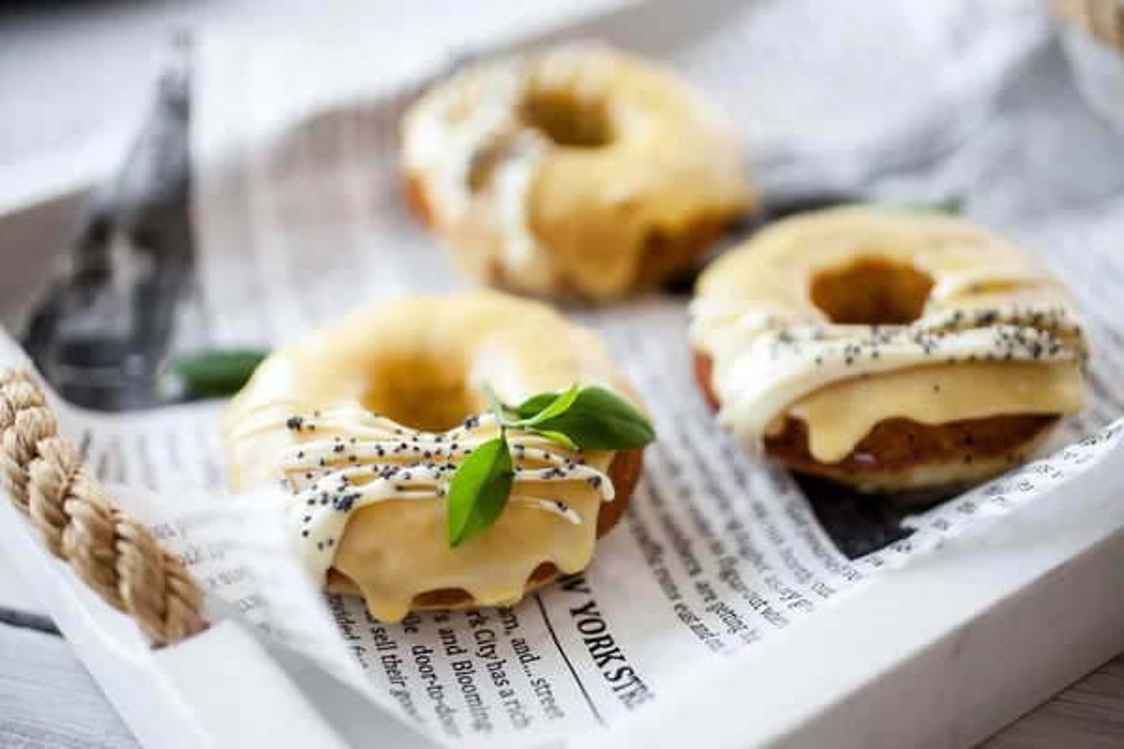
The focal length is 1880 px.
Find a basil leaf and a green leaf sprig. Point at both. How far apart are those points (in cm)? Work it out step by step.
Basil leaf: pixel (602, 422), depth ~ 34.7 cm
Green leaf sprig: pixel (540, 420), depth ~ 33.9 cm
Gap in the image plane ~ 1.1 cm
Depth gap = 34.7 - 33.9 = 0.8 cm
Total distance = sqrt(gap in the image plane**2 + depth gap**2) = sqrt(1.1**2 + 0.8**2) = 1.4 cm
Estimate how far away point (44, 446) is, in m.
0.320
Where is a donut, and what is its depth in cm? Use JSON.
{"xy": [411, 444], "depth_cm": 34.3}
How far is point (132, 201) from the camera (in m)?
0.451
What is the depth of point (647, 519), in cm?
37.5
